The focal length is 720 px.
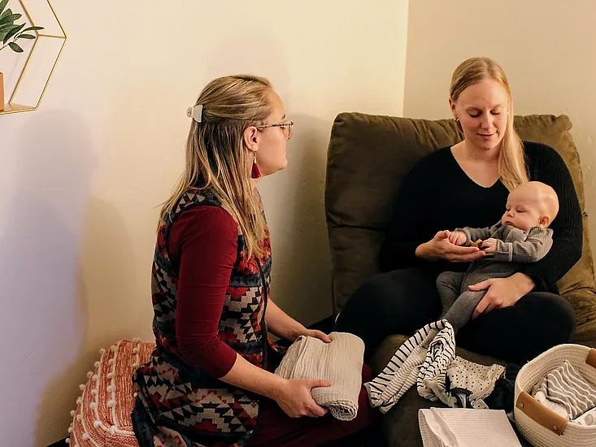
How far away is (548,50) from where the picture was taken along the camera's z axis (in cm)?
240

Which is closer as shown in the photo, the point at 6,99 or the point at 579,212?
the point at 6,99

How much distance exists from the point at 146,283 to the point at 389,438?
813 mm

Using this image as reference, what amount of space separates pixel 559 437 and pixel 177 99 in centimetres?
123

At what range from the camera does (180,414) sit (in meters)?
1.48

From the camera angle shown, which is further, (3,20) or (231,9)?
(231,9)

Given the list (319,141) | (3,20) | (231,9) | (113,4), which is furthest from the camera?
(319,141)

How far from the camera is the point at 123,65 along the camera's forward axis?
175cm

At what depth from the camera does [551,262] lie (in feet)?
6.02

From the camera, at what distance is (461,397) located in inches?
59.5

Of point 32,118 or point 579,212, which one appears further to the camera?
point 579,212

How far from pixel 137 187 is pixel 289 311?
2.80 feet

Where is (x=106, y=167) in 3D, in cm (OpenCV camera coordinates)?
(-47, -14, 179)

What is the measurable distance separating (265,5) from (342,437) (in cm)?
124

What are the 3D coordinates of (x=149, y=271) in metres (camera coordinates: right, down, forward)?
(-0.40, 0.13, 1.98)

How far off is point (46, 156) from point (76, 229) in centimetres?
20

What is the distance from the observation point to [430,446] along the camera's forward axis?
1.41 metres

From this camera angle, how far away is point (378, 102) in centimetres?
266

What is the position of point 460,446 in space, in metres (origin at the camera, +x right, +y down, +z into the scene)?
(0.31, 0.43, 1.37)

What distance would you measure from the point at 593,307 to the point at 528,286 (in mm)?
325

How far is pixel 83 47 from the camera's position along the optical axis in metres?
1.65

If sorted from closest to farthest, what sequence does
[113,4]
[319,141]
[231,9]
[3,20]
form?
[3,20], [113,4], [231,9], [319,141]

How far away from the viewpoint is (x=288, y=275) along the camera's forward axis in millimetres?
2461
